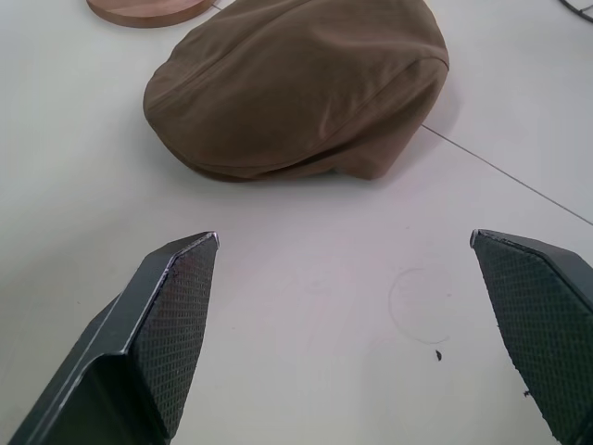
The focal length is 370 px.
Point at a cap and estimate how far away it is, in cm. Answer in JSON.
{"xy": [296, 88], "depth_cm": 23.5}
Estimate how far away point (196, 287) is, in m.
0.085
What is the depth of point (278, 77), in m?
0.237
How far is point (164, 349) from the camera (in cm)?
6.7
